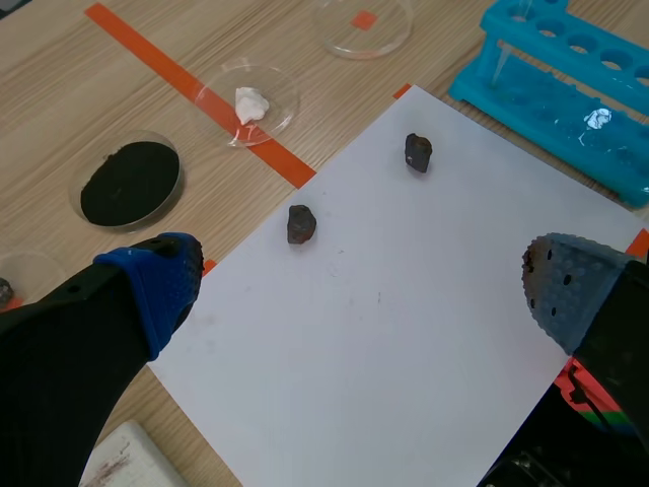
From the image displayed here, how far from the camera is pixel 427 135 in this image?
0.31m

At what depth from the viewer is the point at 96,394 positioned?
77 mm

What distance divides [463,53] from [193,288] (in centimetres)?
33.9

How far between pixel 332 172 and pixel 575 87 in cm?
19.8

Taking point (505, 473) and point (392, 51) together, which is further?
point (392, 51)

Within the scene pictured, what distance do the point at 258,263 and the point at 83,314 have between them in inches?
8.18

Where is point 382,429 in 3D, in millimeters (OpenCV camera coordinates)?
(32, 104, 232)

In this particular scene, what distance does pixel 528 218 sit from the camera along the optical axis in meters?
0.28

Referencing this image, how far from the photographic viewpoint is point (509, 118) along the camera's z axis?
301 millimetres

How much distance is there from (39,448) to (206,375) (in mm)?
195

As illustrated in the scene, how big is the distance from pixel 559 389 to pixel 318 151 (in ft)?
0.76

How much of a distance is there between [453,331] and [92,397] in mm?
216

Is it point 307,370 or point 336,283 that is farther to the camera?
point 336,283

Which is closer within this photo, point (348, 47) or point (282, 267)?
point (282, 267)

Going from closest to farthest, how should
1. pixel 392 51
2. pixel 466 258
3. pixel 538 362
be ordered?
pixel 538 362 → pixel 466 258 → pixel 392 51

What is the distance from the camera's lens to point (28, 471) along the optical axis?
62 millimetres

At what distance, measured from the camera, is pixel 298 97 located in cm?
33.8

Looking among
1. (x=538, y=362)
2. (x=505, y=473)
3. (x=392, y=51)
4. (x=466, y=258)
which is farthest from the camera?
(x=392, y=51)

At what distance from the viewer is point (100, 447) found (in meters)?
0.22

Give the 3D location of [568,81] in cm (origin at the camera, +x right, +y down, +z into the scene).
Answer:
(19.7, -13.9, 32.4)

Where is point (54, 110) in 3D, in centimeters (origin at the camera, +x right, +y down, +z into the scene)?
(-24.6, -12.6, 35.4)

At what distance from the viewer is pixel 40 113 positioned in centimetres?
35.3

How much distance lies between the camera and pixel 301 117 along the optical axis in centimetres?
33.0
